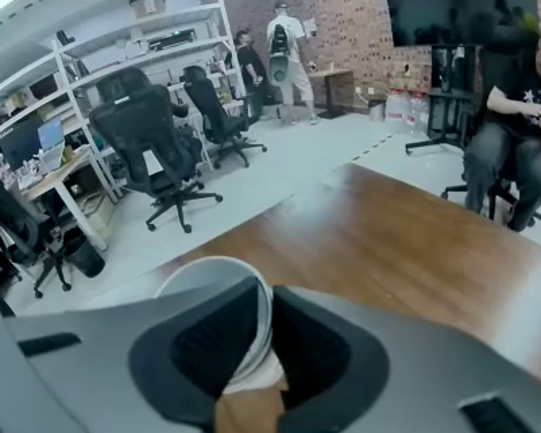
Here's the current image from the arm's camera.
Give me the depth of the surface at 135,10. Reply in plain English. The surface at 135,10 sits about 1.25 metres away.
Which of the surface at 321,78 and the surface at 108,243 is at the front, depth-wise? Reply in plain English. The surface at 108,243 is nearer.
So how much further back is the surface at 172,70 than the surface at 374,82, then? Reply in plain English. I'd say 0.46 metres.
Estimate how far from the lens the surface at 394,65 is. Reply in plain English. That's 1.67 metres.
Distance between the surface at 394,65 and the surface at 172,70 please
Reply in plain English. Close to 3.51 metres.
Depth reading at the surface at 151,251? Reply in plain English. About 1.41 metres from the camera.
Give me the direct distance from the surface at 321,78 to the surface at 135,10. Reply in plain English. Roughly 3.03 metres.
